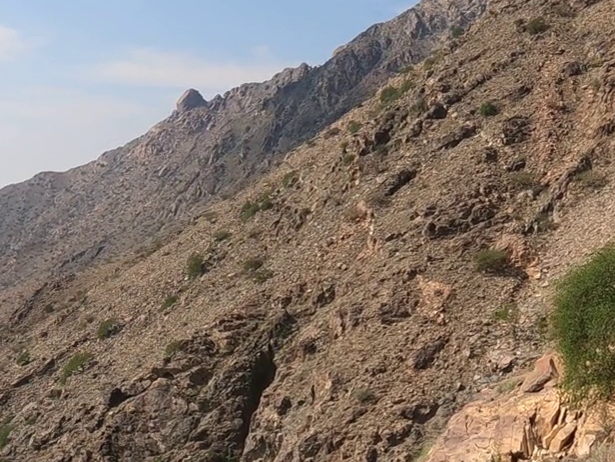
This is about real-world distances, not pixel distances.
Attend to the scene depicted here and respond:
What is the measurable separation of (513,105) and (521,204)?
21.2 ft

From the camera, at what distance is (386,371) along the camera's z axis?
22.6 m

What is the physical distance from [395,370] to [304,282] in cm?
789

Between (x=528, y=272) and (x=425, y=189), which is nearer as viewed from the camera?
(x=528, y=272)

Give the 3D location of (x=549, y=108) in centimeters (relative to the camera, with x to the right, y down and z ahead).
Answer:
(989, -499, 2998)

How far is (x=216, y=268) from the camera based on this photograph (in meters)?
36.9

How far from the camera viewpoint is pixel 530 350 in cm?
2081

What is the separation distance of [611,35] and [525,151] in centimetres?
751

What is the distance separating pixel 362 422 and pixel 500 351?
446 centimetres

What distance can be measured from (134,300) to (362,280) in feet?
52.2

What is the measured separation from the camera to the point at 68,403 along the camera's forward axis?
102 feet

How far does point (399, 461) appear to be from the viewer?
1921 centimetres

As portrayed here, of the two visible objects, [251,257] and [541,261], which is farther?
[251,257]

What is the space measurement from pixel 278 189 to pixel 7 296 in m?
37.9

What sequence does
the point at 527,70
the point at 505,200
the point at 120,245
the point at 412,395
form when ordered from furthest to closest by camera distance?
the point at 120,245 > the point at 527,70 > the point at 505,200 > the point at 412,395

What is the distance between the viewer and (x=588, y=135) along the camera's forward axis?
27460 mm

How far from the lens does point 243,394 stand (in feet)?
87.5

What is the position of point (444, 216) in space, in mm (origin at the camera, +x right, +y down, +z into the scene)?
(5091, -535, 27399)

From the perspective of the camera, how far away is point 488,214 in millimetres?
27009

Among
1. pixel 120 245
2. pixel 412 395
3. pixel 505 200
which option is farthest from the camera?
pixel 120 245

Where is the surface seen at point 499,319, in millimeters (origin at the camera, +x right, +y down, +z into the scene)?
(5855, 2687, 22460)

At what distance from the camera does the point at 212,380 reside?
2727 centimetres
